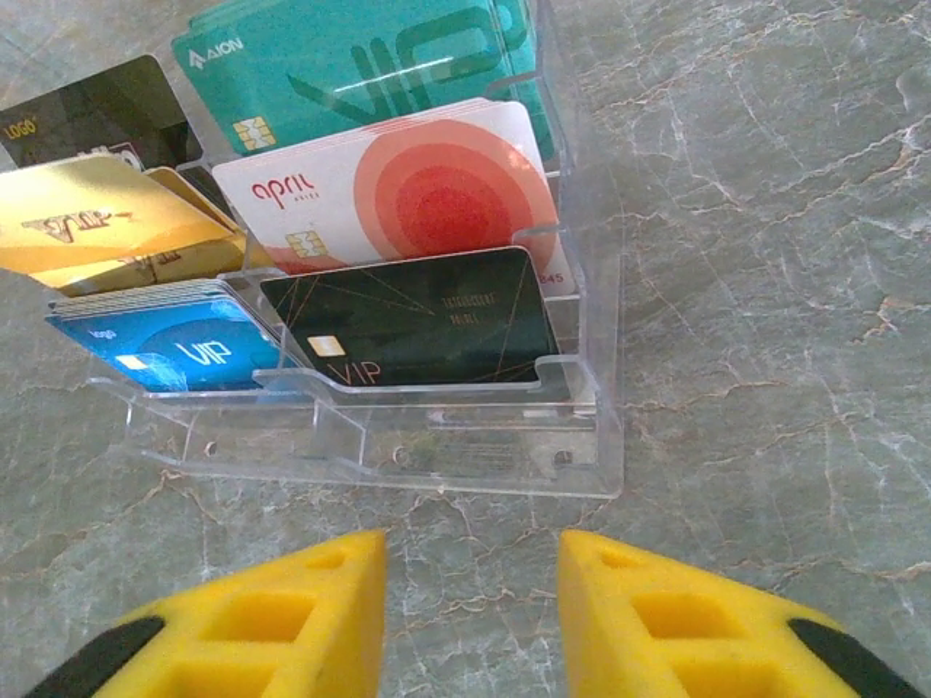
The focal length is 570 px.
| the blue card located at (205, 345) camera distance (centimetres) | 19 |
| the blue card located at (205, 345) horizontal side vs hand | left |
